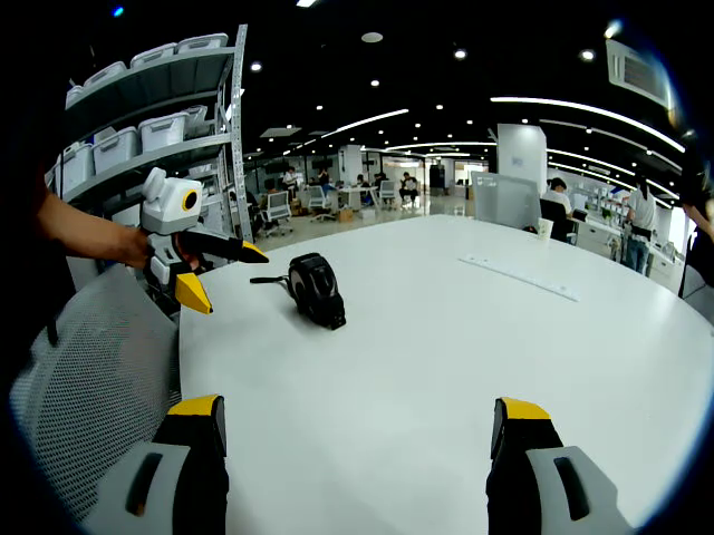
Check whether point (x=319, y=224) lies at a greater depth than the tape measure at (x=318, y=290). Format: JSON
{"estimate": true}
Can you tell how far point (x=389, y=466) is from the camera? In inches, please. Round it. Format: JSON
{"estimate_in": 5}
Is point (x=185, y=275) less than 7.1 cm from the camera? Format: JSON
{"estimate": false}
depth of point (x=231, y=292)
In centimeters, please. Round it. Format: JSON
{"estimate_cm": 42}
